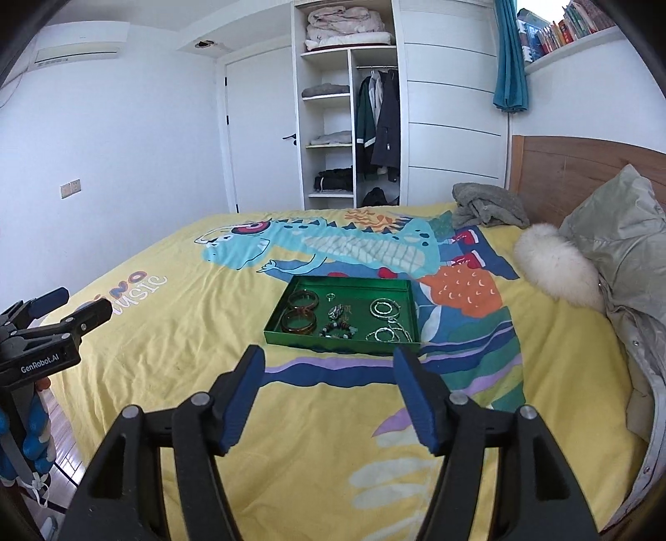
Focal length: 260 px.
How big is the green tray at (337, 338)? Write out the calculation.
True size ≈ 31.4 cm
Edges: (272, 312), (416, 318)
Apparent size = √((416 − 272)² + (318 − 312)²) = 144 px
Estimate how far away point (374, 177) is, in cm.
179.7
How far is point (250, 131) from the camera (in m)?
2.185
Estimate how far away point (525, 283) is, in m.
0.442
